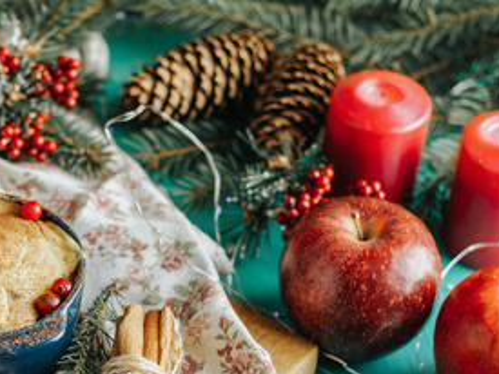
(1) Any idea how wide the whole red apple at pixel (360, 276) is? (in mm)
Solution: About 77 mm across.
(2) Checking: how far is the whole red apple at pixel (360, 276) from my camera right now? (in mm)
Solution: About 612 mm from the camera.
